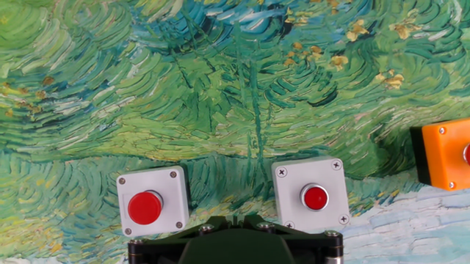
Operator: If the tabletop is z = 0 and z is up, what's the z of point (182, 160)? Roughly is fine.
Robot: 0 cm
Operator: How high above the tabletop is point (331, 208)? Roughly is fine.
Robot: 8 cm
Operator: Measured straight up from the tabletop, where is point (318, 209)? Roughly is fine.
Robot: 9 cm
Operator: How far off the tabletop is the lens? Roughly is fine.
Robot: 44 cm
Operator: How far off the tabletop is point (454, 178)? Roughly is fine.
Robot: 6 cm
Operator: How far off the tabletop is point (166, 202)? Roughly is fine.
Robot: 7 cm
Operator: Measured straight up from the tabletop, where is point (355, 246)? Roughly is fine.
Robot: 0 cm
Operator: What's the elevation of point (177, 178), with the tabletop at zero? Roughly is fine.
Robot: 7 cm
